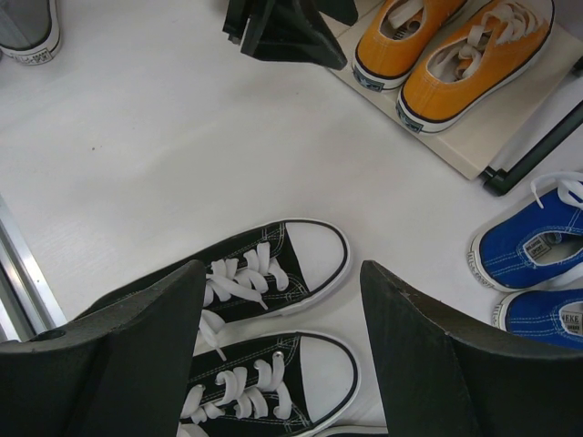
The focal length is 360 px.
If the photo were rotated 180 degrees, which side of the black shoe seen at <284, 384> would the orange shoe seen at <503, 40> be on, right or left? Left.
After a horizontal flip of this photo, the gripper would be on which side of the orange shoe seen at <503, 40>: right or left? Right.
